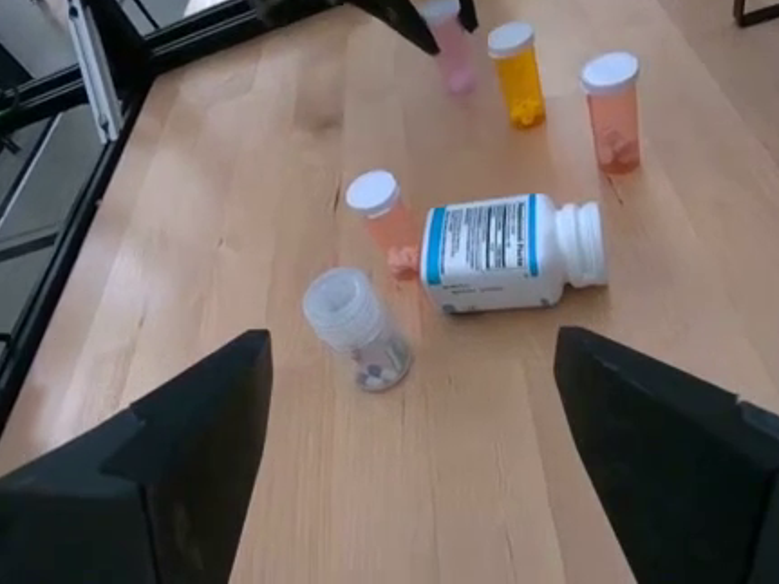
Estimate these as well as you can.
If you kept only the pixel columns with index below width / 2, would the orange bottle @ 519,73 still be visible?
no
When the gripper slides sideways to push the large white bottle @ 506,254, which side of the gripper leads, left or right, from the camera's view?
right
